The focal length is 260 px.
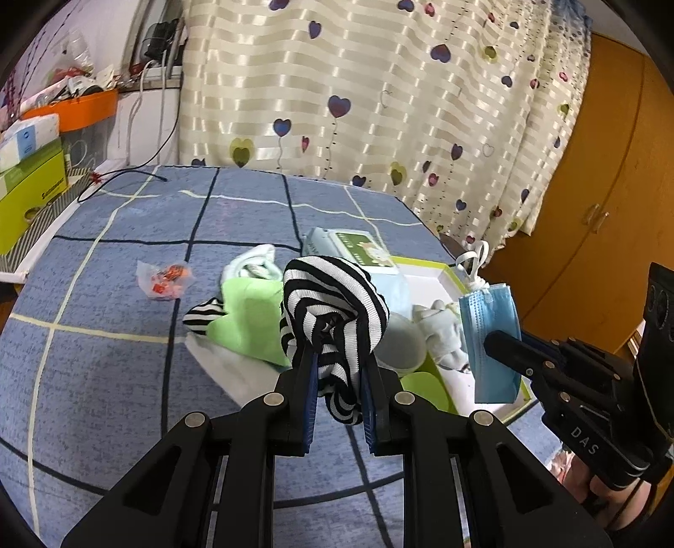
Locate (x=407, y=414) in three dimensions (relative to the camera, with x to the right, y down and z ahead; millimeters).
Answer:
(22, 41, 71)

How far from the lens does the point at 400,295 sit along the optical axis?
293 mm

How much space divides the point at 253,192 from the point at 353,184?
34.3cm

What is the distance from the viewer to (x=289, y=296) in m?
0.116

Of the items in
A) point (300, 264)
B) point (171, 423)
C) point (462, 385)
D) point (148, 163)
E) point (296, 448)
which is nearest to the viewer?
point (296, 448)

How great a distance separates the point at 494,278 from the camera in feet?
3.399

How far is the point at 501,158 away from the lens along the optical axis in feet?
2.387

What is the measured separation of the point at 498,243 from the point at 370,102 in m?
0.774

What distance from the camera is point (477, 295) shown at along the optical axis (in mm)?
147

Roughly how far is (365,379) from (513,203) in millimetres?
1074

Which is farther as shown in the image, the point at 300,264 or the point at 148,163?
the point at 148,163

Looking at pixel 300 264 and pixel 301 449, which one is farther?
pixel 300 264

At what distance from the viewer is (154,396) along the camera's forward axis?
0.559 feet

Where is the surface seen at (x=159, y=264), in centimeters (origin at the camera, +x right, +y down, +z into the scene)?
(-22.5, -2.4, 27.7)

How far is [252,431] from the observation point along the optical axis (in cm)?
6.4

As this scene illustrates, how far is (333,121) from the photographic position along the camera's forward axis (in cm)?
62.1

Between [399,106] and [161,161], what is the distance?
66.8cm

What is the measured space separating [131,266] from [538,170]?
1.228 m

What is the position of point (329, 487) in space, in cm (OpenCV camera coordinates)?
(-0.5, 16.8, 16.5)

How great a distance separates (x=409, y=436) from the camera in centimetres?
6.5

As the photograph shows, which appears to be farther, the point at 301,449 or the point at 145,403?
the point at 145,403

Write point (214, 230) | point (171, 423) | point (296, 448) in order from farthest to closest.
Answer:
1. point (214, 230)
2. point (171, 423)
3. point (296, 448)

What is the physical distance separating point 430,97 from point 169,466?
0.844 meters
